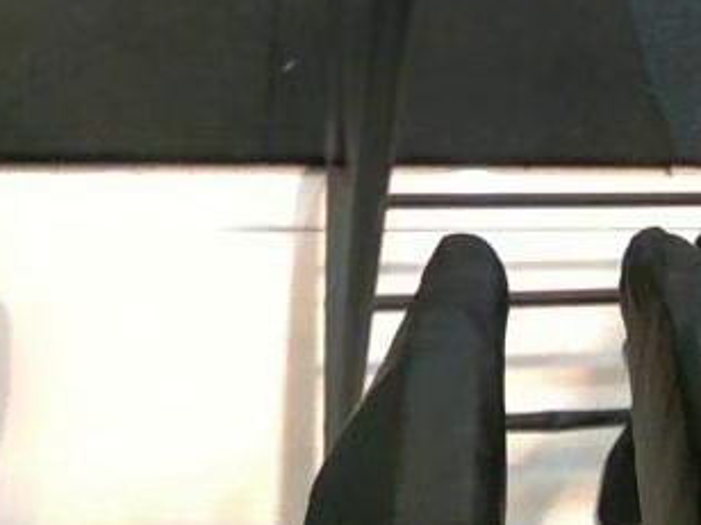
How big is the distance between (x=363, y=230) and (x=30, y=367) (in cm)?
47.7

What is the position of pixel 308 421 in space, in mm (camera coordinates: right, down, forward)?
(-32, 132, 808)

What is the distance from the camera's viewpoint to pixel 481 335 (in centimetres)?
8.6

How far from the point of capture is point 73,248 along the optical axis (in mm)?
896

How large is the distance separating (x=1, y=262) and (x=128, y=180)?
134 millimetres

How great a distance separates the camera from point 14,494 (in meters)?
0.78

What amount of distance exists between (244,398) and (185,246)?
16.6 centimetres

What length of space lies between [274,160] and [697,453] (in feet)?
2.96

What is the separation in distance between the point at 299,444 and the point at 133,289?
8.33 inches

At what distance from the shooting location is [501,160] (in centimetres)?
95.4

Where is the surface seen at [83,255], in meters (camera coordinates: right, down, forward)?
(-0.239, -0.009, 0.891)

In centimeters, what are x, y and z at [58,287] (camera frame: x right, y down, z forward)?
(-25.5, 1.9, 87.4)

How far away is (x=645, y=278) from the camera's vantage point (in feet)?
0.28

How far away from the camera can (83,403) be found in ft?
2.68

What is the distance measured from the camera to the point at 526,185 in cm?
94.6

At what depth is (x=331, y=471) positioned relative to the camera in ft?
0.26

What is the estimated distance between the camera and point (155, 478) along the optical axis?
30.81 inches
